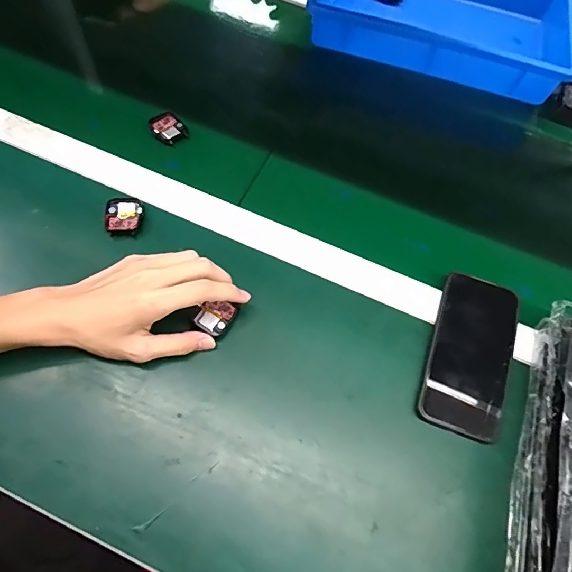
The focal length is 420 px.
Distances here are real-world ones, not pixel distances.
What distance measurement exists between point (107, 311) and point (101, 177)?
217 mm

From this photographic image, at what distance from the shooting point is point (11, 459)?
359 mm

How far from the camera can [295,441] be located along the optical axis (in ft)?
1.239

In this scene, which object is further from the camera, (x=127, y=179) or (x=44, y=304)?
(x=127, y=179)

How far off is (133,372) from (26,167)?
0.938ft

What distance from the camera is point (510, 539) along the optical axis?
35.8 centimetres

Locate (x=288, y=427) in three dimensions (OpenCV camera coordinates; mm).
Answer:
(3, 127, 383)

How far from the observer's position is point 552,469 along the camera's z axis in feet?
1.112

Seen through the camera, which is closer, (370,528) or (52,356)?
(370,528)

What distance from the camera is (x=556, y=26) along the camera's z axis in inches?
27.43

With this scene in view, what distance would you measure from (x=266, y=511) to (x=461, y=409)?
7.80 inches

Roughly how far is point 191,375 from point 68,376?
11.4cm

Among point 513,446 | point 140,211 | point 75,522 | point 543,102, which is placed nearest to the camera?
point 75,522

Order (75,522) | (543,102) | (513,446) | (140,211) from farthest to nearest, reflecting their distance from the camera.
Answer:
(543,102)
(140,211)
(513,446)
(75,522)

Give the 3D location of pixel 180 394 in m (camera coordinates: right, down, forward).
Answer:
(-0.098, 0.100, 0.393)

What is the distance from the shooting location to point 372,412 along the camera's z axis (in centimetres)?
39.2

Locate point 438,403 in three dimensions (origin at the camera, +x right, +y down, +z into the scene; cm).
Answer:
(14.3, 11.0, 39.7)

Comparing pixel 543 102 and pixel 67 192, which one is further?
pixel 543 102

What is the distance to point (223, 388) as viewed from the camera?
0.398 meters

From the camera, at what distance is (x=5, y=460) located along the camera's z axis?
357 millimetres

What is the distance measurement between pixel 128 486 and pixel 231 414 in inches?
4.03

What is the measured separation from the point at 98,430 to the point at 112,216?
22.1cm

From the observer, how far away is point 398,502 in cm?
36.6
